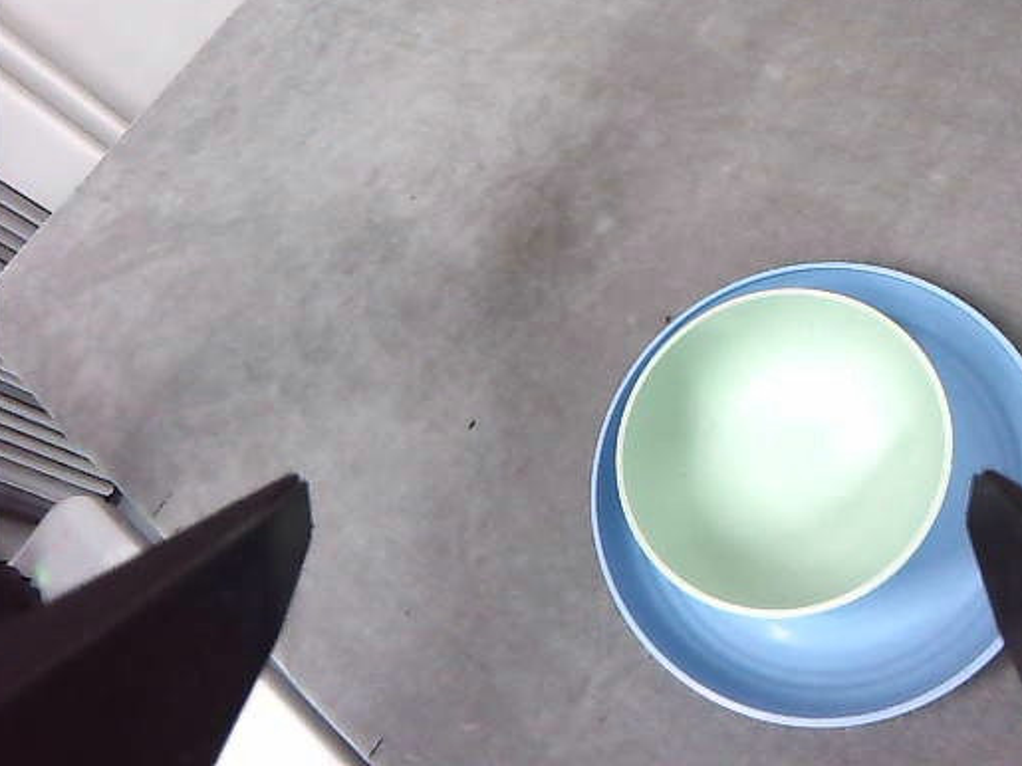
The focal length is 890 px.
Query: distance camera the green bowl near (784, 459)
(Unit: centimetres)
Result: Around 40.7 cm.
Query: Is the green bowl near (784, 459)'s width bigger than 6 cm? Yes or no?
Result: Yes.
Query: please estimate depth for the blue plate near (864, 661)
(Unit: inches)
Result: Around 14.0 in.
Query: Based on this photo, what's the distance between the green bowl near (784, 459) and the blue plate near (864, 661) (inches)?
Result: Around 3.5 in.
